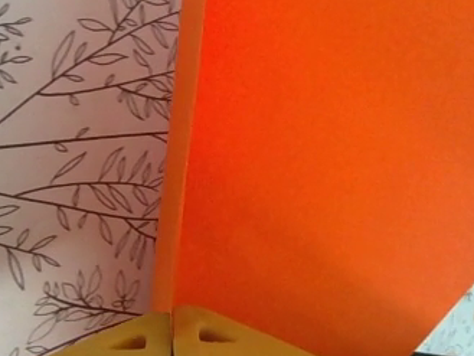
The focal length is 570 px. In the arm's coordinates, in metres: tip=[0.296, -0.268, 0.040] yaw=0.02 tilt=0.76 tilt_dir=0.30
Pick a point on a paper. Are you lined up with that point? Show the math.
Paper: pixel (355, 143)
Going straight down, the gripper lands at: (68, 271)
Gap right in the image: about 0.036 m
Gap up in the image: about 0.028 m
Image right, in the arm's axes = (cos(yaw), sin(yaw)) = (cos(0.02), sin(0.02)) = (1.000, 0.020)
Image up, in the arm's axes = (-sin(yaw), cos(yaw)) = (-0.020, 1.000)
Move = gap right * image right + gap up * image up = 0.036 * (1.000, 0.020) + 0.028 * (-0.020, 1.000) = (0.035, 0.029) m
Goal = tip + move = (0.296, -0.268) + (0.035, 0.029) = (0.331, -0.239) m
Length of the move = sqrt(0.035^2 + 0.029^2) = 0.045 m
Lined up (within 0.02 m)? 0.045 >= 0.02, so no
